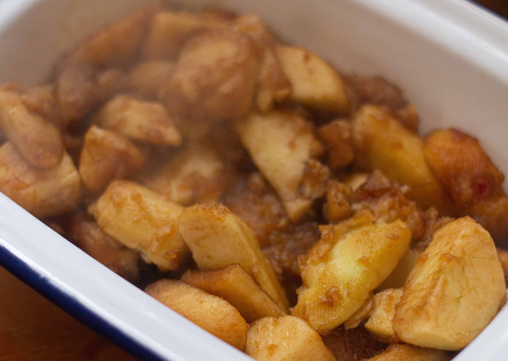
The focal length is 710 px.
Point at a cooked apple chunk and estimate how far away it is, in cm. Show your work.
Pixel: (452, 289)
Edge pixels: (422, 346), (482, 228)
Span in pixels = √((482 − 422)² + (346 − 228)²) = 132 px
Real span ≈ 4.4 cm
Distance = focal length × real span ÷ span in pixels = 710 × 4.4 ÷ 132 = 23.7 cm
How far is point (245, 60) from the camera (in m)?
0.297
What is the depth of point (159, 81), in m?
0.313
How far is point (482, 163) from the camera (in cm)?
29.1
